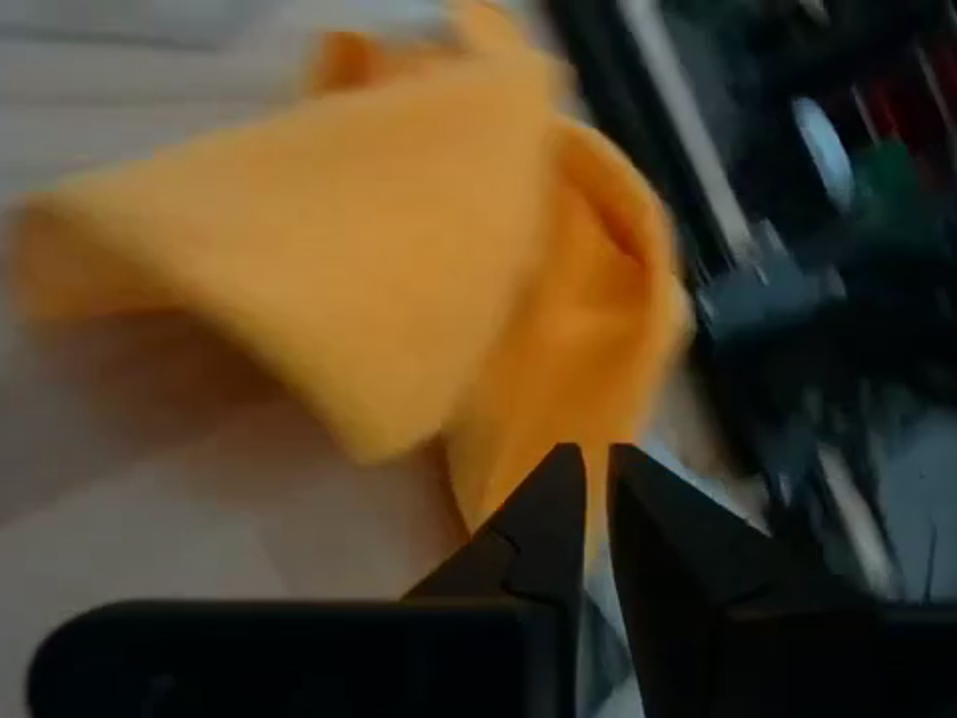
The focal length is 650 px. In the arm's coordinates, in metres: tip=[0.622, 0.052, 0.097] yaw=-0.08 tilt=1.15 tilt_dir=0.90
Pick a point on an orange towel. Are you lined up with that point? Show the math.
Orange towel: at (409, 232)
Where the gripper would land if it went straight down: (286, 560)
Error right in the picture: about -0.013 m (as if seen from straight overhead; perspective puts the point's pixel right of the landing spot)
Error up in the picture: about 0.068 m
Picture right, in the arm's axes = (cos(yaw), sin(yaw)) = (cos(-0.08), sin(-0.08)) = (0.997, -0.080)
Picture up, in the arm's axes = (-sin(yaw), cos(yaw)) = (0.080, 0.997)
Move = error right * picture right + error up * picture up = -0.013 * (0.997, -0.080) + 0.068 * (0.080, 0.997) = (-0.008, 0.069) m
New position = tip + move = (0.622, 0.052) + (-0.008, 0.069) = (0.614, 0.121) m
Distance to move = sqrt((-0.008)^2 + 0.069^2) = 0.069 m
Lined up (within 0.02 m)? 0.069 >= 0.02, so no
